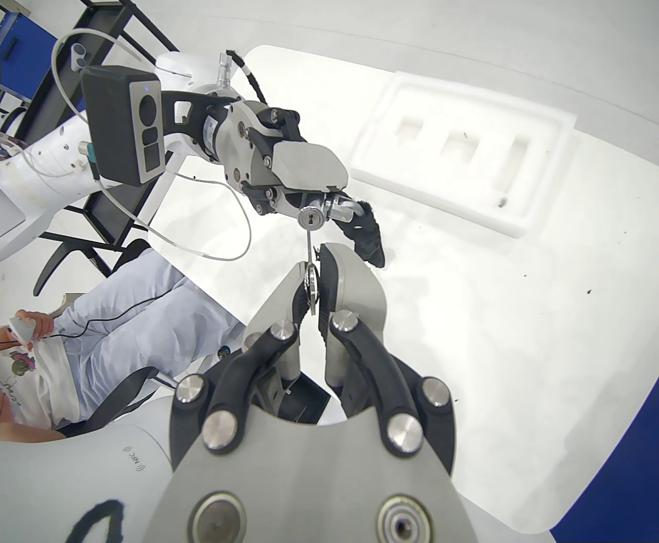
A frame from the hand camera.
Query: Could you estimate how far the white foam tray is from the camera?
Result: About 40.1 centimeters.
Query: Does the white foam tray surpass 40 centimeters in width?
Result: No.
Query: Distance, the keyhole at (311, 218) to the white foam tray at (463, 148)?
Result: About 37.8 centimeters.
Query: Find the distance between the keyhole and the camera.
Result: About 16.4 centimeters.
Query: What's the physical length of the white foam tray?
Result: That's around 32.4 centimeters.
